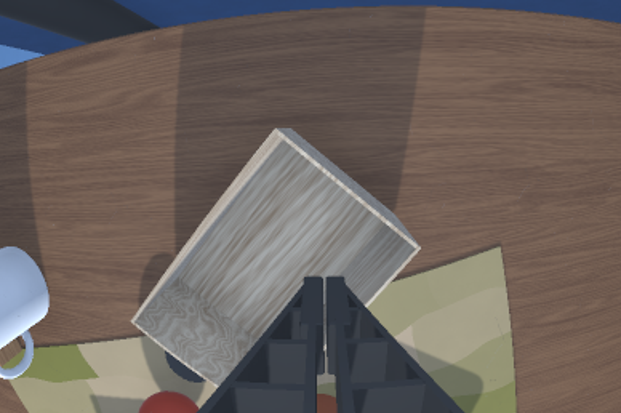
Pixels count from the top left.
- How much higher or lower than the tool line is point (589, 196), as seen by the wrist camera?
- 3mm up.
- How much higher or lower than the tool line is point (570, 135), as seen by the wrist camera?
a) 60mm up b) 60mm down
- a)
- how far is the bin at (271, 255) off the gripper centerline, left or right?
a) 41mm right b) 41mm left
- b)
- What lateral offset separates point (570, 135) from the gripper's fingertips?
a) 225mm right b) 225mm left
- a)
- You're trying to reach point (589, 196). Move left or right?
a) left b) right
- b)
